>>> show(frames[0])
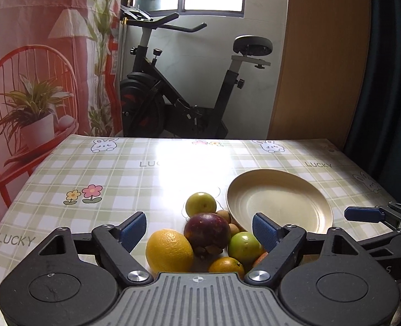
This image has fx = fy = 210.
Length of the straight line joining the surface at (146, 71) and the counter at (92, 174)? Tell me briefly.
About 96.2 cm apart.
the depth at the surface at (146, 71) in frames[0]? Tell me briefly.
Roughly 115.1 cm.
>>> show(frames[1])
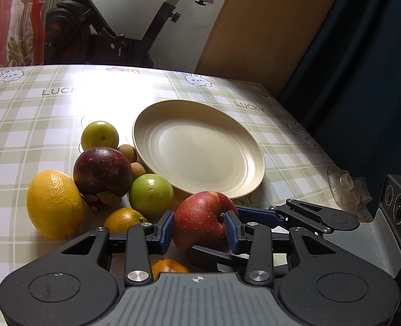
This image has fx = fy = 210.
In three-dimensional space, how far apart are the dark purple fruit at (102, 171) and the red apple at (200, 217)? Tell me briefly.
The distance is about 9.1 cm.
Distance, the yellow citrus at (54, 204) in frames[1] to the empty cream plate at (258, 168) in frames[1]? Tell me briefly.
I get 26.3 cm.
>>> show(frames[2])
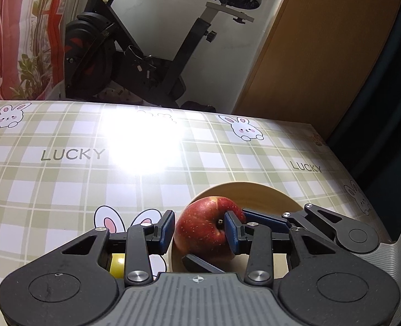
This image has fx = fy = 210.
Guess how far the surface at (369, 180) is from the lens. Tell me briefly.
The surface at (369, 180) sits about 42.3 cm away.
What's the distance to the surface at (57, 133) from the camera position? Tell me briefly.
I'd estimate 25.3 cm.
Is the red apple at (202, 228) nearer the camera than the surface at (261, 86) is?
Yes
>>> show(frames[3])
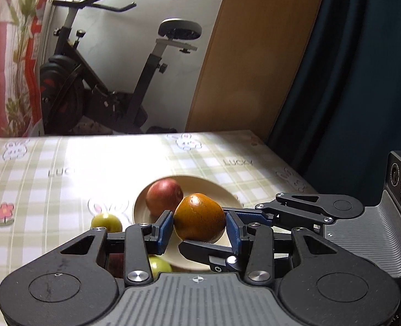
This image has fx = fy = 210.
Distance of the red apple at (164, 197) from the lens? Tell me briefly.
Its depth is about 30.7 cm.
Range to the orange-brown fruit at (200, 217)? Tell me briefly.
Estimated at 14.3 cm.
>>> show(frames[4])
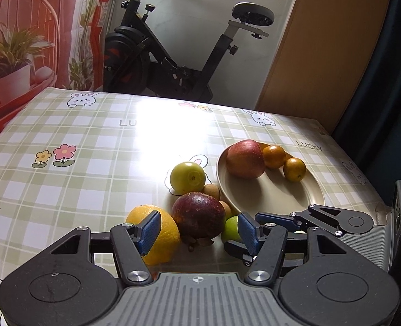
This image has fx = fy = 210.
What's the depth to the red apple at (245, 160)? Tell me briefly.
It's 29.6 cm away.
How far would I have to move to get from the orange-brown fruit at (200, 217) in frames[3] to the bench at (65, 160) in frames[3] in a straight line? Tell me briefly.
Close to 37.7 cm.
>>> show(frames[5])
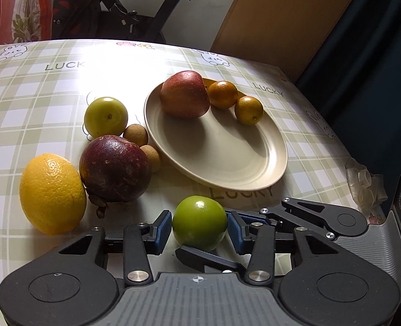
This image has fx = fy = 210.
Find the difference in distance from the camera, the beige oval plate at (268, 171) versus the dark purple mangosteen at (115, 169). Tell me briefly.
11.8 cm farther.
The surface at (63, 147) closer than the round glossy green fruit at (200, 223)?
No
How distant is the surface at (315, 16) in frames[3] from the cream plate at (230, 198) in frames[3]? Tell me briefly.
Just about 67.2 cm.
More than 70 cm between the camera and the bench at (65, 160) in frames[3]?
No
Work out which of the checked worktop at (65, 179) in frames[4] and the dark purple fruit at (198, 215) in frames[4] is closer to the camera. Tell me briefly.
The dark purple fruit is closest.
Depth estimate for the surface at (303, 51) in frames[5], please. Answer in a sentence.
The camera is 55.2 cm from the surface at (303, 51) in frames[5].
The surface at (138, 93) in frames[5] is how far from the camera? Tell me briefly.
27.3 cm from the camera.
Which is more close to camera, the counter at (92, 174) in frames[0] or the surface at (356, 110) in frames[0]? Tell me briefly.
It's the counter at (92, 174) in frames[0].
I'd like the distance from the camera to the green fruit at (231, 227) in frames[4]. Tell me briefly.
It's about 21.4 cm away.
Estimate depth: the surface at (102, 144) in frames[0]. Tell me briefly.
Around 51.1 cm.
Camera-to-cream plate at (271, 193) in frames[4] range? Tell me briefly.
Close to 32.0 cm.
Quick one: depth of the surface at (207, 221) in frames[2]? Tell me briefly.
Looks like 15.1 cm.
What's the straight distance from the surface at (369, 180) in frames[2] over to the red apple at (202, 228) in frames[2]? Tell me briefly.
54.0 cm
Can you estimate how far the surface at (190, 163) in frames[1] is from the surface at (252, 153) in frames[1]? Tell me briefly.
Somewhere around 10.8 cm.
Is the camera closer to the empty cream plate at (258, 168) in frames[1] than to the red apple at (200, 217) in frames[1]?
No
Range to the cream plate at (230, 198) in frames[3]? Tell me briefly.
Approximately 38.8 cm.
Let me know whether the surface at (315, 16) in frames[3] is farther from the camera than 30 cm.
Yes
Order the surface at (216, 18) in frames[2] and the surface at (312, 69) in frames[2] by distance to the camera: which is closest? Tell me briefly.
That's the surface at (312, 69) in frames[2].
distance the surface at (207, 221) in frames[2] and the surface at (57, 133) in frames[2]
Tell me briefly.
25.8 cm or so.
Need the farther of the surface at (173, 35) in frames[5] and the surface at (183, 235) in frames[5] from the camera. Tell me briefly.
I'd go with the surface at (173, 35) in frames[5].
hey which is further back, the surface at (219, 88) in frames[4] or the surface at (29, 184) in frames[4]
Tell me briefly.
The surface at (219, 88) in frames[4].
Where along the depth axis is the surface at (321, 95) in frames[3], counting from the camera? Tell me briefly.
I'd say 55.6 cm.
